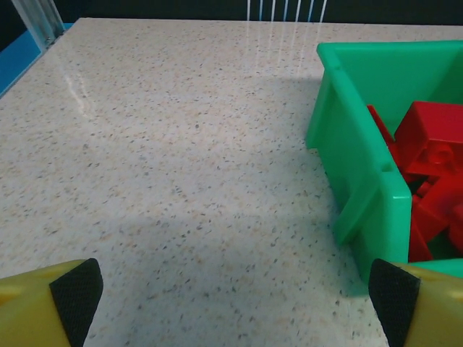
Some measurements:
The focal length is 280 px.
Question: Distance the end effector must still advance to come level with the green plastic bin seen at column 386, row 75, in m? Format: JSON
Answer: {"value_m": 0.169}

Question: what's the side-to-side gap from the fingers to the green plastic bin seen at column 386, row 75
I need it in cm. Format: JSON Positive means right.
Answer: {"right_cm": 12.0}

